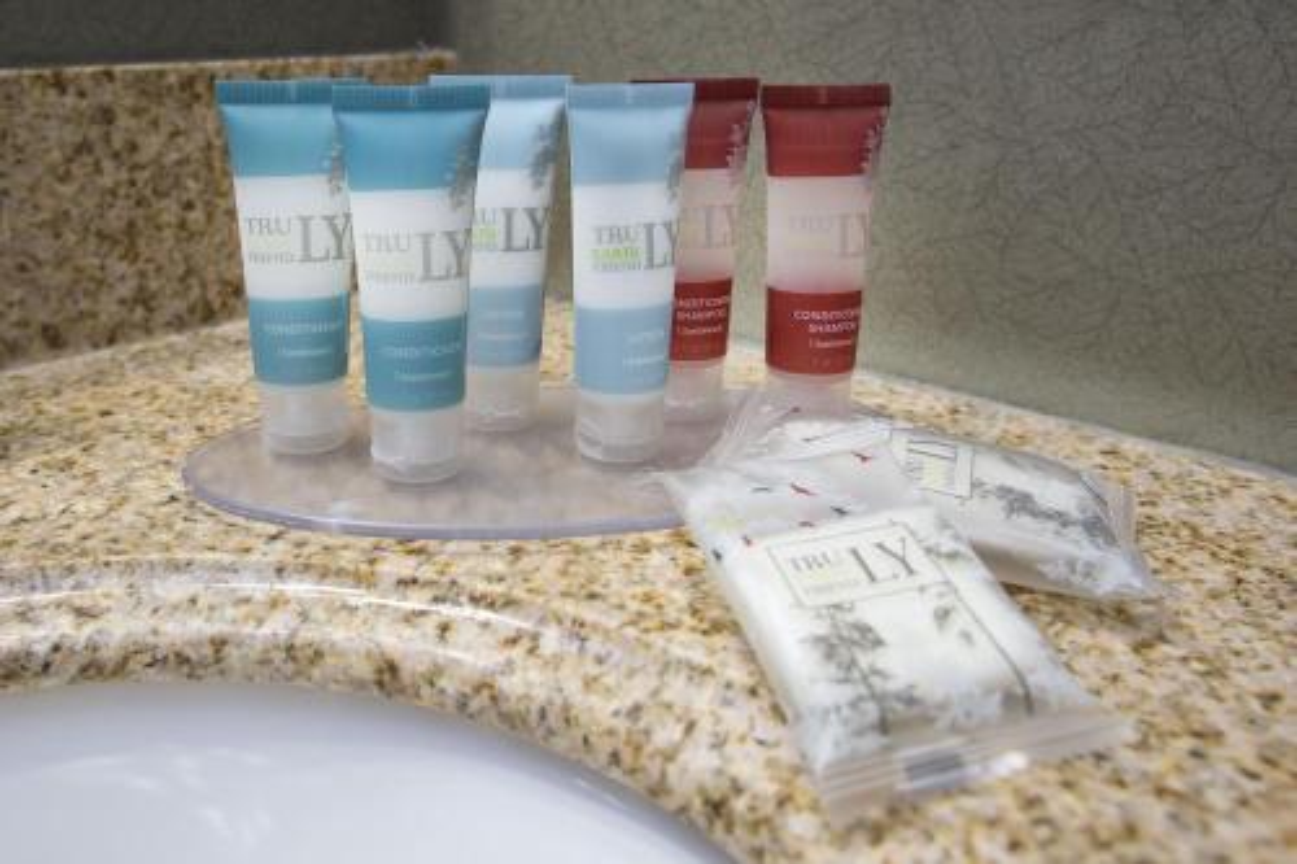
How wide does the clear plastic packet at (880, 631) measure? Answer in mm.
53 millimetres
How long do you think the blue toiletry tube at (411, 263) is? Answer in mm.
96 millimetres
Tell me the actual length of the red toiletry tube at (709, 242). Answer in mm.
95 millimetres
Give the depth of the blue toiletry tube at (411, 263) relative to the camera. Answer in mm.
447 millimetres
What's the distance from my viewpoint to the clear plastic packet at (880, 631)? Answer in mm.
386 millimetres
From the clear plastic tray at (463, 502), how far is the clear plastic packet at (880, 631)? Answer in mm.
131 millimetres
